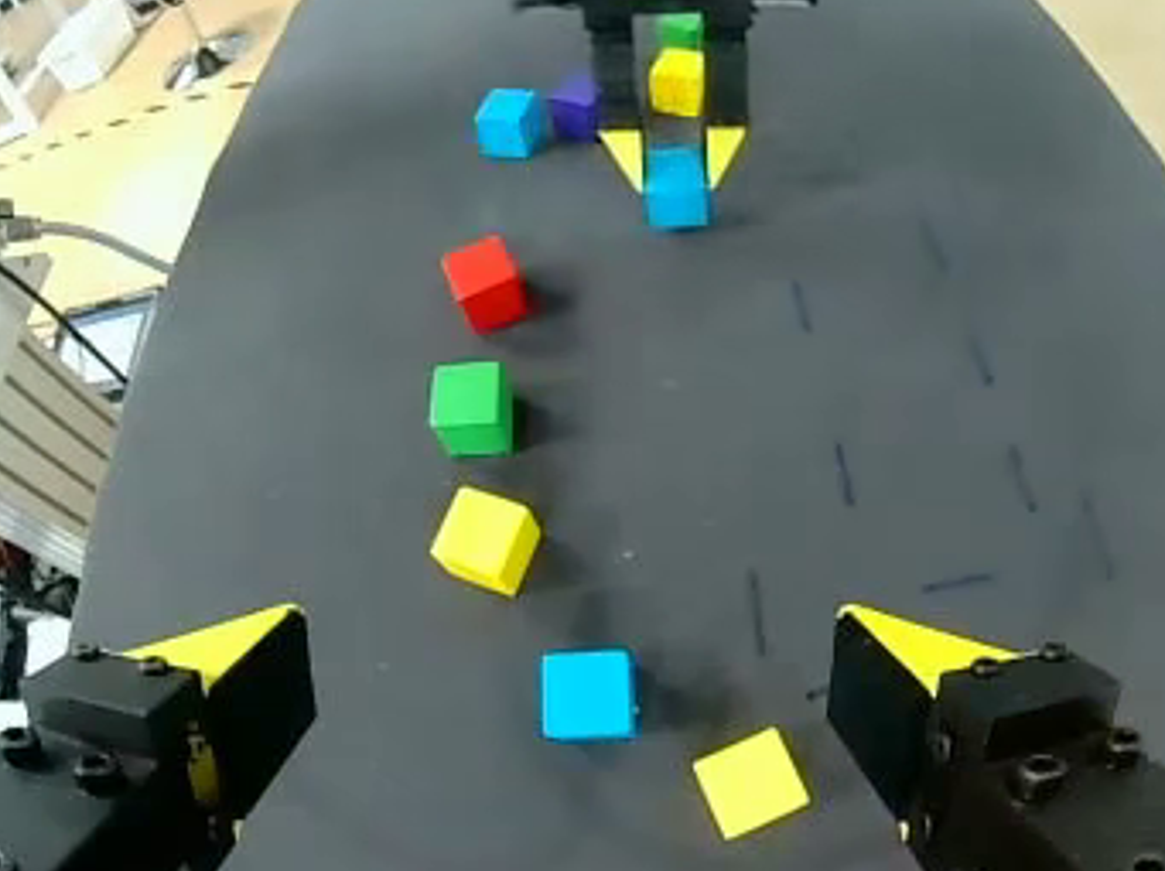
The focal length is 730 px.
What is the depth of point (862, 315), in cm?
33.6
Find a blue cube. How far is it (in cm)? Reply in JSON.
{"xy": [585, 681], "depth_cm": 23.2}
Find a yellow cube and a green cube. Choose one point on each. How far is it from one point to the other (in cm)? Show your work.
Yellow cube: pixel (486, 541), depth ≈ 26.5 cm
Green cube: pixel (473, 397), depth ≈ 30.2 cm
Offset across the image ≈ 5.4 cm
Depth offset = 30.2 − 26.5 = 3.7 cm
Distance = √(offset across the image² + depth offset²) = √(5.4² + 3.7²) = 6.5 cm
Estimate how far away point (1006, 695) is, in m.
0.07
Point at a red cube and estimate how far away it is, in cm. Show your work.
Position in the image: (480, 271)
Edges: (473, 245), (500, 326)
Size in pixels = √((500 − 473)² + (326 − 245)²) = 85 px
Physical size ≈ 4.2 cm
Distance = focal length × physical size ÷ size in pixels = 730 × 4.2 ÷ 85 = 36.1 cm
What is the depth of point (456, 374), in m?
0.31
